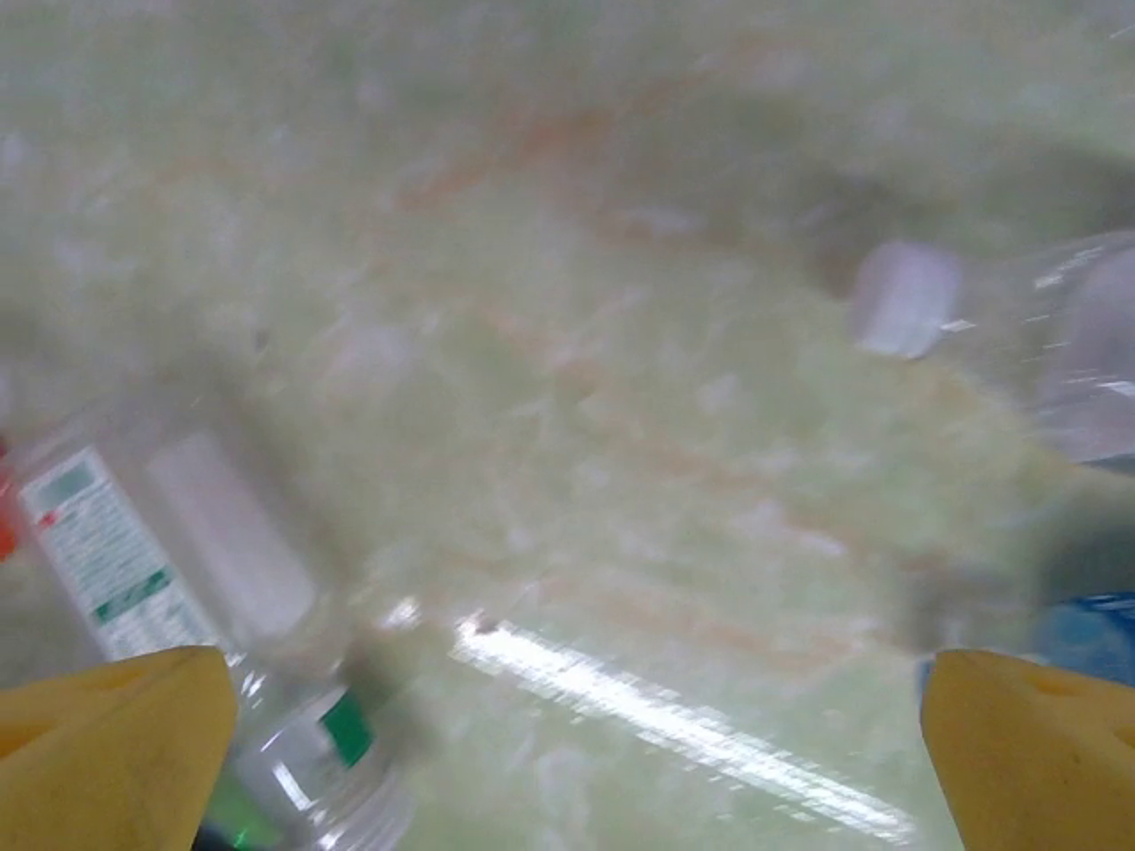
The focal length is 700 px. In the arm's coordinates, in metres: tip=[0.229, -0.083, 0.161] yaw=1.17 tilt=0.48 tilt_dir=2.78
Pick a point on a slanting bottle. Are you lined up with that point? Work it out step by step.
Slanting bottle: at (1041, 323)
Going straight down, the gripper lands at: (585, 498)
Offset right in the image ≈ 0.150 m
Offset up in the image ≈ 0.060 m
Image right, in the arm's axes = (cos(yaw), sin(yaw)) = (cos(1.17), sin(1.17)) = (0.390, 0.921)
Image up, in the arm's axes = (-sin(yaw), cos(yaw)) = (-0.921, 0.390)
Move = offset right · image right + offset up · image up = 0.150 · (0.390, 0.921) + 0.060 · (-0.921, 0.390) = (0.003, 0.162) m
Target = tip + move = (0.229, -0.083) + (0.003, 0.162) = (0.232, 0.079) m
Distance to move = √(0.003² + 0.162²) = 0.162 m
Lined up (within 0.02 m)? 0.162 ≥ 0.02, so no
